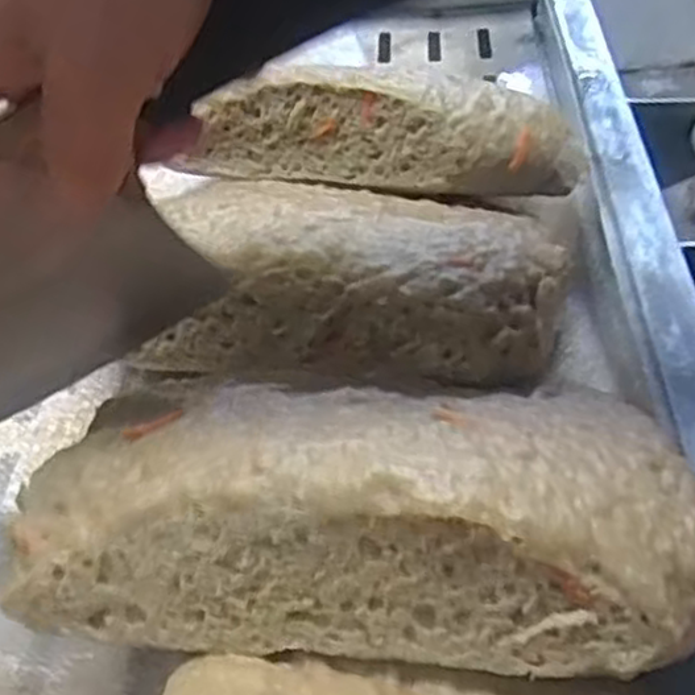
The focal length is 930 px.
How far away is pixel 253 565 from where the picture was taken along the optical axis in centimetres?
22.9

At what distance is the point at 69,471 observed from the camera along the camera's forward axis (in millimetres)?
258

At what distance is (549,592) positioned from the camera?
223mm

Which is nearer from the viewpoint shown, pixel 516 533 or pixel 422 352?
pixel 516 533

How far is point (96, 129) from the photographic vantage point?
0.239m

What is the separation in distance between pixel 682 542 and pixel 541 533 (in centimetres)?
3.9

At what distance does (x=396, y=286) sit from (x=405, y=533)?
0.096 m

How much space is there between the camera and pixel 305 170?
0.375 m

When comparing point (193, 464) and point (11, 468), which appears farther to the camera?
point (11, 468)

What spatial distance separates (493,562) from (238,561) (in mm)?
60

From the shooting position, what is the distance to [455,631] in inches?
8.88

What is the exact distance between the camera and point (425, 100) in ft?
1.140

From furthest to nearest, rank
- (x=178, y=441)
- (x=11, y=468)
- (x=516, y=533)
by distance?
(x=11, y=468), (x=178, y=441), (x=516, y=533)

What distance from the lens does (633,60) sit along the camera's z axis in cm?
257.9

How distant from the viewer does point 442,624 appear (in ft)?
0.742

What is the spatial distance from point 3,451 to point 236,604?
17.5cm

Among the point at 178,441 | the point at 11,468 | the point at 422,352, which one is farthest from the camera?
the point at 11,468

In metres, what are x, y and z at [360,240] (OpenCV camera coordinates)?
(0.005, -0.037, 0.313)

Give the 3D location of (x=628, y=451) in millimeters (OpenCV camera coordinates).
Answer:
(74, 26, 253)

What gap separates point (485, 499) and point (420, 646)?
0.121 ft

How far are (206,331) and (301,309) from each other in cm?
3.6

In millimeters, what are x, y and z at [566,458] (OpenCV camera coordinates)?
(55, 27, 242)

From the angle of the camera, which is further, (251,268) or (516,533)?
(251,268)
